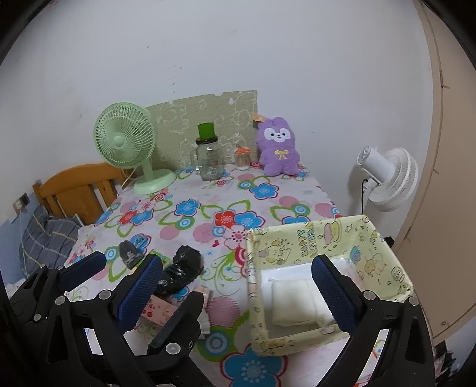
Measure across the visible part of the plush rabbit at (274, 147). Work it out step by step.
Real span: about 12.8 cm
Edge pixels: (258, 151), (295, 144)
Span in the image = sqrt((295 - 258)^2 + (151 - 144)^2) = 38 px
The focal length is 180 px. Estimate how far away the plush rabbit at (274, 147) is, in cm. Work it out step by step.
Distance = focal length * real span / span in the image = 180 * 12.8 / 38 = 60.6 cm
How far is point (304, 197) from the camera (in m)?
0.473
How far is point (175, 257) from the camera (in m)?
0.292
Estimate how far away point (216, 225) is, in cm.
41.3
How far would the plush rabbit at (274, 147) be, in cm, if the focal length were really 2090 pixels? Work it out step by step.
Distance = focal length * real span / span in the image = 2090 * 12.8 / 38 = 704.0 cm
